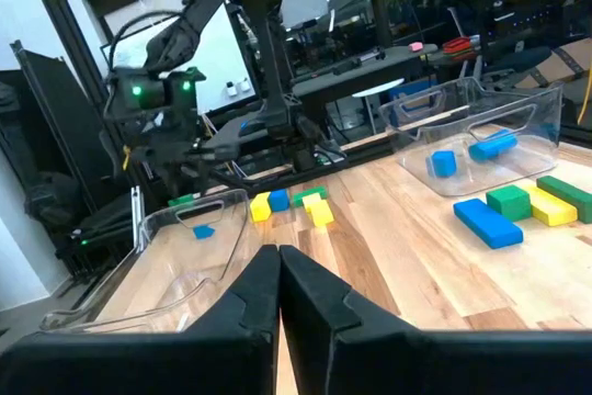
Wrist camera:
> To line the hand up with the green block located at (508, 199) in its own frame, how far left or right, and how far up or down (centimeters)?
The gripper should go 27.1cm to the right and 8.1cm down.
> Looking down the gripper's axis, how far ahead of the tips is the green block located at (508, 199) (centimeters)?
26.5cm more.
